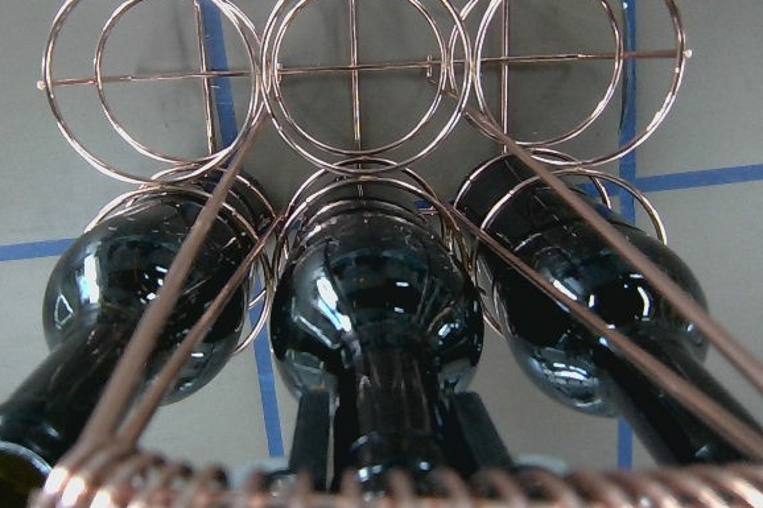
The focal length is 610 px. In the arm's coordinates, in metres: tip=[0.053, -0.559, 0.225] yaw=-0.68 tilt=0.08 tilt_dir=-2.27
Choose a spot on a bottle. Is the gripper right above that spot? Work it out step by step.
Bottle: at (561, 356)
Where the gripper would land: (363, 234)
Offset right in the image ≈ 0.059 m
Offset up in the image ≈ 0.002 m
Image right, in the arm's axes = (cos(yaw), sin(yaw)) = (cos(-0.68), sin(-0.68)) = (0.778, -0.629)
Image up, in the arm's axes = (-sin(yaw), cos(yaw)) = (0.629, 0.778)
Move = offset right * image right + offset up * image up = 0.059 * (0.778, -0.629) + 0.002 * (0.629, 0.778) = (0.047, -0.036) m
New position = tip + move = (0.053, -0.559) + (0.047, -0.036) = (0.100, -0.595) m
Distance to move = sqrt(0.047^2 + (-0.036)^2) = 0.059 m
Lined up (within 0.02 m)? 0.059 >= 0.02, so no
